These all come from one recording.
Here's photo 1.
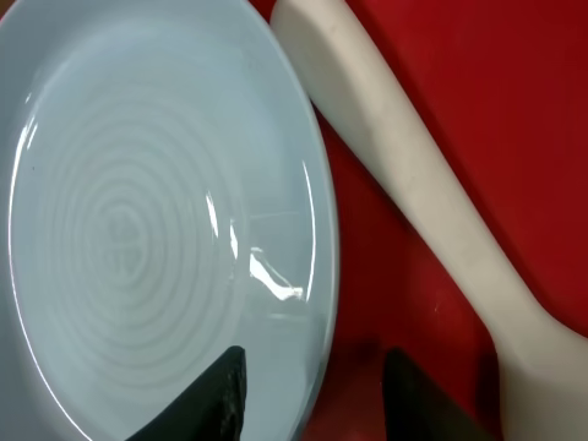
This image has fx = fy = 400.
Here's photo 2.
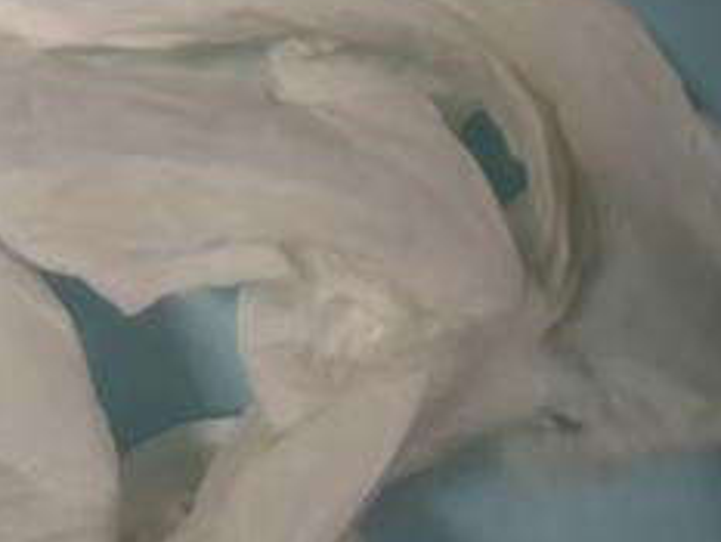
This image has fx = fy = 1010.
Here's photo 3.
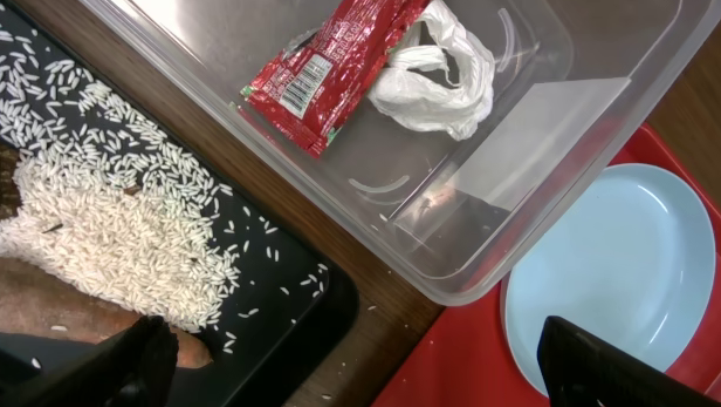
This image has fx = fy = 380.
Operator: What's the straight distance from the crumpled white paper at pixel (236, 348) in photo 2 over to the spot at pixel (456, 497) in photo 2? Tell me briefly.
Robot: approx 2.7 centimeters
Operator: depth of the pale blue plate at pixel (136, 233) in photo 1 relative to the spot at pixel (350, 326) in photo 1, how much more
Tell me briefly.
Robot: By about 3.9 centimeters.
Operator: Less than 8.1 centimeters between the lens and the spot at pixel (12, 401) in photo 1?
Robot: no
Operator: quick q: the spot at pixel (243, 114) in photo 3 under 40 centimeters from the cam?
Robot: yes
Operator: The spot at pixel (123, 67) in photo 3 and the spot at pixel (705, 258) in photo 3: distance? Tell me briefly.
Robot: Looks like 44.6 centimeters.
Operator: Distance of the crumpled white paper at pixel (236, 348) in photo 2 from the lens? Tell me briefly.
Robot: It's 10.3 centimeters away.
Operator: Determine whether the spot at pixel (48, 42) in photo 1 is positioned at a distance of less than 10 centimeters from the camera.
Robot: no
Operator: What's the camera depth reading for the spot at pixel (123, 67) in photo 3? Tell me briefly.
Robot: The spot at pixel (123, 67) in photo 3 sits about 20.1 centimeters away.
